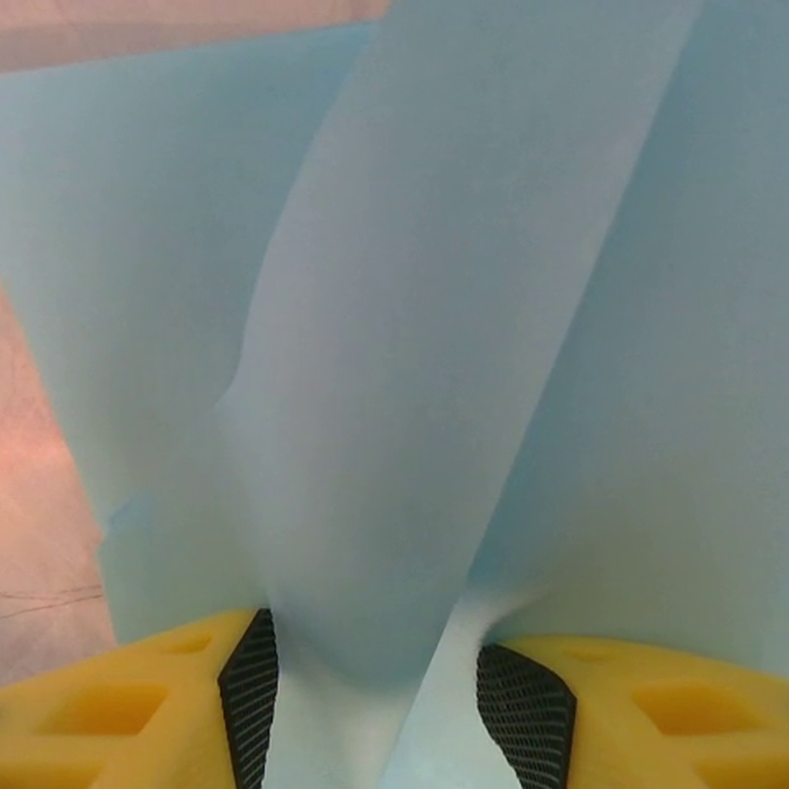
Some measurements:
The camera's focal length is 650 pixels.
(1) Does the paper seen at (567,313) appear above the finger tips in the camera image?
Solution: Yes.
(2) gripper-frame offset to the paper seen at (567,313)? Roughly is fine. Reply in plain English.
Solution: 17 mm right, 51 mm up and 6 mm back from the fingertips.
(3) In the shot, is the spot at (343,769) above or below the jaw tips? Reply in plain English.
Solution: The spot at (343,769) appears below the jaw tips in the shot.
